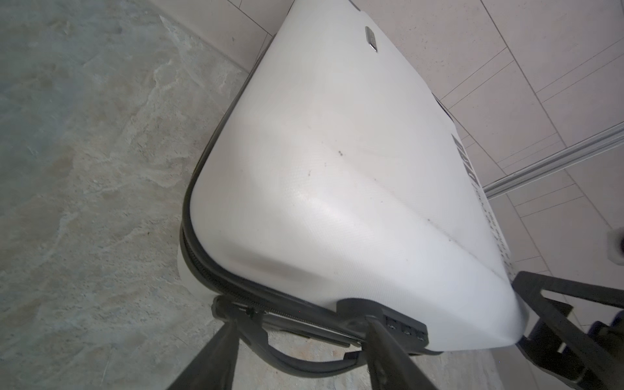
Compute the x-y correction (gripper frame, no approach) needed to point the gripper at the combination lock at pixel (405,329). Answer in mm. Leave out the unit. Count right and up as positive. (64, -34)
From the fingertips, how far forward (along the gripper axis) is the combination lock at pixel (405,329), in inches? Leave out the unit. 1.0
